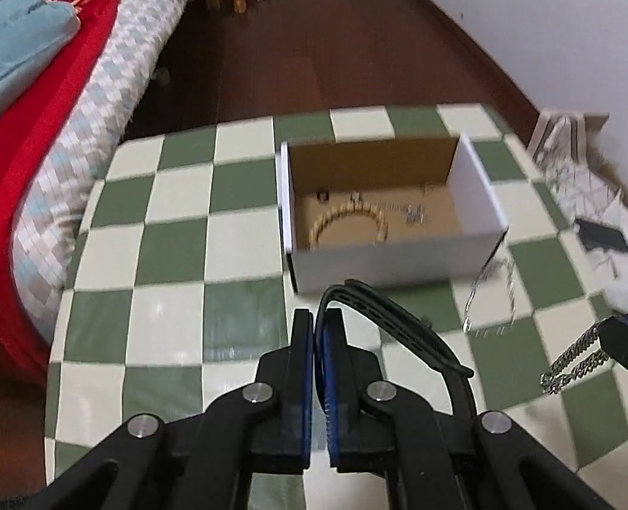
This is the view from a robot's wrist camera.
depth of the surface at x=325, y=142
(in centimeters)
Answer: around 33.8 cm
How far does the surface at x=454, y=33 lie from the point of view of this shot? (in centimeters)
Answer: around 149.9 cm
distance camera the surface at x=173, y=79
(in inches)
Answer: around 53.9 in
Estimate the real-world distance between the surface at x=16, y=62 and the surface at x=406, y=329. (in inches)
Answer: around 31.9 in
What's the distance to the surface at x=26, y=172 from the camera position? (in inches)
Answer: around 15.2 in
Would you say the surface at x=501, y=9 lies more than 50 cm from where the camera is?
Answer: yes
